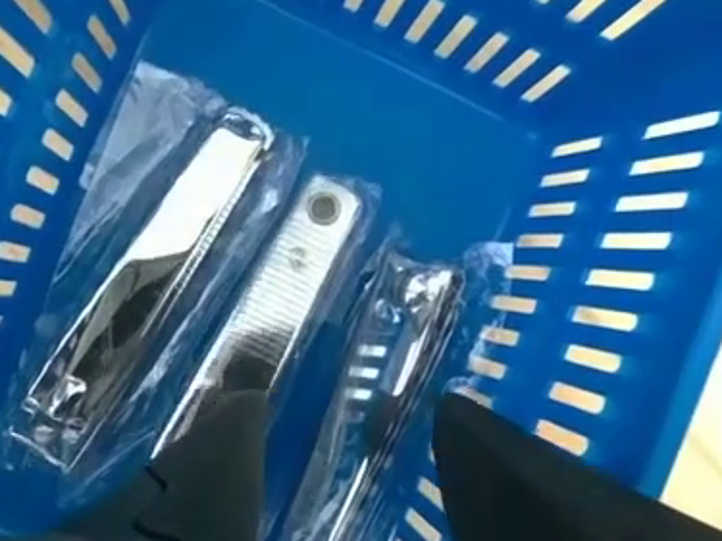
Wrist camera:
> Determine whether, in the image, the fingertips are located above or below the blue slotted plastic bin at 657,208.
In the image, the fingertips are below the blue slotted plastic bin at 657,208.
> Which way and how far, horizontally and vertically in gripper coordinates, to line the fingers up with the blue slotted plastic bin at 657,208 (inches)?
Go 1.9 inches right and 1.4 inches up.
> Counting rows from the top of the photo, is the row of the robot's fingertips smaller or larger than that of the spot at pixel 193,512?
The row number is smaller for the robot's fingertips.
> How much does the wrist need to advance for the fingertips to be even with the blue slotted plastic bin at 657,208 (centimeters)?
0.6 centimeters along the approach axis.
